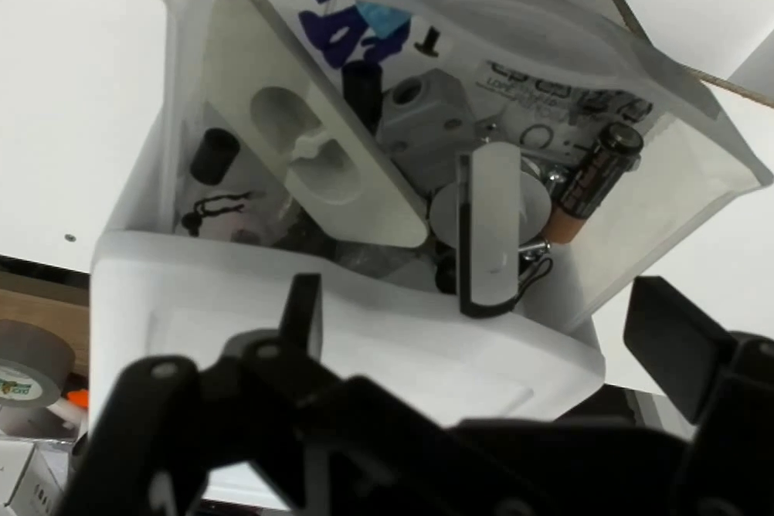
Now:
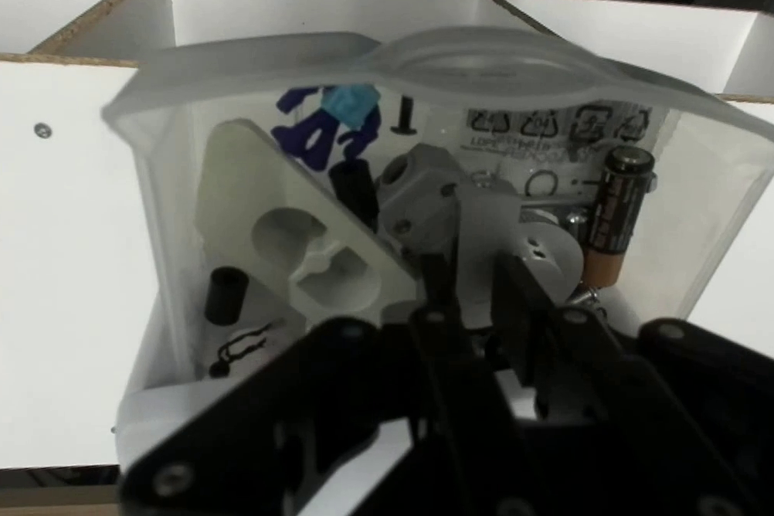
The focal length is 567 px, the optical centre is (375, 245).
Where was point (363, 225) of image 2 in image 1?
[363, 131]
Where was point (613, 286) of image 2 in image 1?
[566, 245]
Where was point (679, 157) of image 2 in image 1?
[665, 150]
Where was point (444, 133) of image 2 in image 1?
[464, 65]
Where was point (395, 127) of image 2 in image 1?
[419, 44]
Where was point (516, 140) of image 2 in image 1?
[528, 91]
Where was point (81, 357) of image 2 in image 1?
[47, 161]
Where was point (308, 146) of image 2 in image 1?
[332, 40]
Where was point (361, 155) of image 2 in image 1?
[379, 63]
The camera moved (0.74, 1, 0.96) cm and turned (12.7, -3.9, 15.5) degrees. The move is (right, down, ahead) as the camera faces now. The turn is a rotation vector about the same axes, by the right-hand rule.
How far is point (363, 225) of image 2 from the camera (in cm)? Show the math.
Match in image 1: (363, 131)
Lens distortion: small
Without the rotation = (363, 131) rotated by (-12.7, 3.9, -15.5) degrees = (388, 259)
Shift in y = 259 − 225 = 34 px
Pixels from centre = 259 − 245 = 14 px
Depth = (focal length × move down − pixels from centre × move ahead) ÷ shift = (567 × 1 − 14 × 0.96) ÷ 34 = (567 − 13.44) ÷ 34 = 553.56 ÷ 34 = 16.3 cm
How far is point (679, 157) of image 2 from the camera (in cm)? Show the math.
Match in image 1: (665, 150)
Lens distortion: small
Without the rotation = (665, 150) rotated by (-12.7, 3.9, -15.5) degrees = (686, 194)
Shift in y = 194 − 157 = 37 px
Pixels from centre = 194 − 245 = -51 px
Depth = (focal length × move down − pixels from centre × move ahead) ÷ shift = (567 × 1 − (-51) × 0.96) ÷ 37 = (567 − (-48.96)) ÷ 37 = 615.96 ÷ 37 = 16.6 cm
